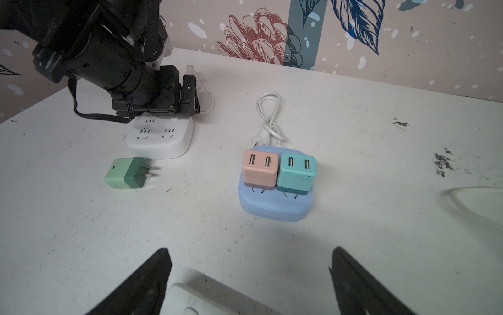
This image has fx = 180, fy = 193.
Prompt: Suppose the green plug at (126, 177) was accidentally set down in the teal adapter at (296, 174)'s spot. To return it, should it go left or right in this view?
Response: left

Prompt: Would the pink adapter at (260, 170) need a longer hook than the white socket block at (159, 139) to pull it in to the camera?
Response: no

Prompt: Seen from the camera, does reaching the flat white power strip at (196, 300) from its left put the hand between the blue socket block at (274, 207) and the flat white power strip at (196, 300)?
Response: no

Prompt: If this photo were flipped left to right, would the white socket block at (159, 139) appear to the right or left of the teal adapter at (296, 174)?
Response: right

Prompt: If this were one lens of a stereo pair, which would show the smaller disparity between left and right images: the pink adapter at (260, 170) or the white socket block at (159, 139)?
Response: the white socket block

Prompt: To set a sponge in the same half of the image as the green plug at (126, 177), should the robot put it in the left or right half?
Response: left

